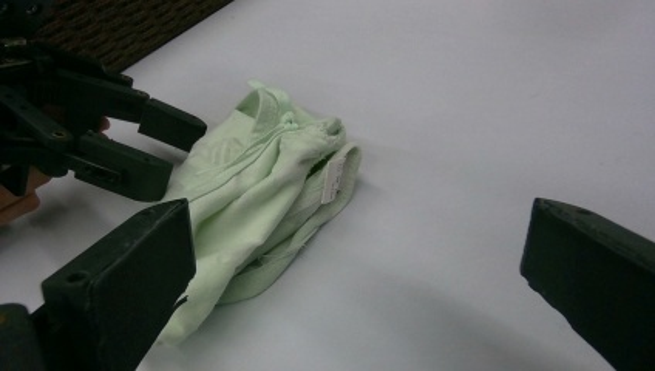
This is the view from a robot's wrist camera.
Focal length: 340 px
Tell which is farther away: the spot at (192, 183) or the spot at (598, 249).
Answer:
the spot at (192, 183)
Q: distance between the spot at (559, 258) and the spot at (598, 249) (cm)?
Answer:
1.0 centimetres
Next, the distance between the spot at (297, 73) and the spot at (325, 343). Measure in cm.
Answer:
21.1 centimetres
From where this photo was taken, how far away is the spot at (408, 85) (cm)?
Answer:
22.7 centimetres
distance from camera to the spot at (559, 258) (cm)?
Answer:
7.5 centimetres
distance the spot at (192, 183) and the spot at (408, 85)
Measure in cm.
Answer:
15.2 centimetres
